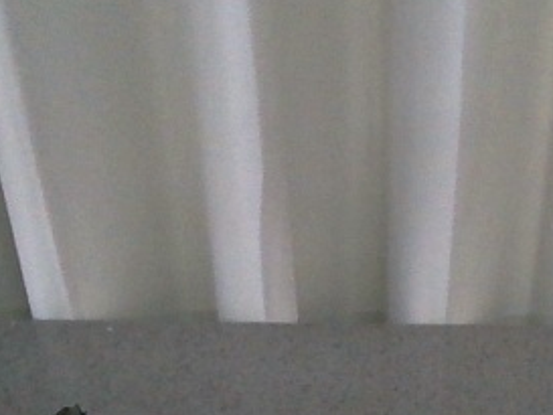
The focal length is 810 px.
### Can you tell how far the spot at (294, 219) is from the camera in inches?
24.7 inches

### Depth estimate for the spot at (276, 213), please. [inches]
24.2 inches

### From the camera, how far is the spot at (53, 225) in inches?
24.5 inches

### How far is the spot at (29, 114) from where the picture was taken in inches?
22.7 inches

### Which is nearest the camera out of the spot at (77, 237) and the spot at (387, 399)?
the spot at (387, 399)

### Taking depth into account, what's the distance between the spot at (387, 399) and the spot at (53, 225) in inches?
11.1 inches

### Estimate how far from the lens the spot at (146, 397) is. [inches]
22.5 inches

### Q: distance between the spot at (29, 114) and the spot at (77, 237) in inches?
4.3 inches

